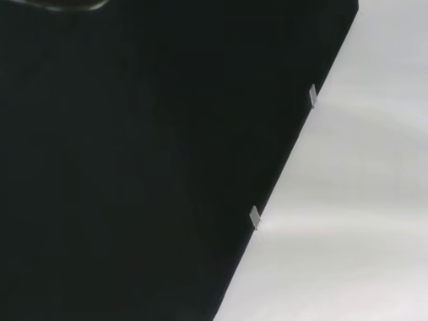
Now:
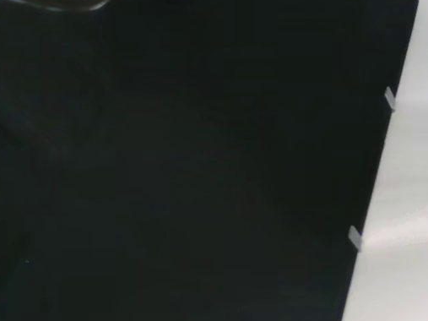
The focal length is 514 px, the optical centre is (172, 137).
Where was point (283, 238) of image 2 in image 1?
[191, 208]
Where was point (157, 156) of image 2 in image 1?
[90, 110]
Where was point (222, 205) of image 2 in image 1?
[142, 168]
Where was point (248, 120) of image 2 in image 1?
[184, 91]
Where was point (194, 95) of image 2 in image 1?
[138, 56]
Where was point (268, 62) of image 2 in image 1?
[214, 39]
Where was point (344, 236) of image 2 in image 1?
[246, 213]
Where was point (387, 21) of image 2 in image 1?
[327, 23]
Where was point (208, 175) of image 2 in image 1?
[135, 137]
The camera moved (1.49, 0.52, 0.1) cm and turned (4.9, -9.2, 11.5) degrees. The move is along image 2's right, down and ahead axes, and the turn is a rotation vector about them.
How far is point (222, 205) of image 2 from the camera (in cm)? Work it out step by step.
In image 1: (142, 168)
Lens distortion: small
Without the rotation = (142, 168) rotated by (-4.9, 9.2, -11.5) degrees = (236, 210)
Disparity in x = 236 − 222 = 14 px
Pixels from centre = 236 − 172 = 64 px
Depth = (focal length × move right − pixels from centre × move ahead) ÷ disparity = (514 × 1.49 − 64 × 0.1) ÷ 14 = (765.86 − 6.4) ÷ 14 = 759.46 ÷ 14 = 54.2 cm
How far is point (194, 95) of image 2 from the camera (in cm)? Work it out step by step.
In image 1: (138, 56)
Lens distortion: small
Without the rotation = (138, 56) rotated by (-4.9, 9.2, -11.5) degrees = (209, 100)
Disparity in x = 209 − 194 = 15 px
Pixels from centre = 209 − 172 = 37 px
Depth = (focal length × move right − pixels from centre × move ahead) ÷ disparity = (514 × 1.49 − 37 × 0.1) ÷ 15 = (765.86 − 3.7) ÷ 15 = 762.16 ÷ 15 = 50.8 cm
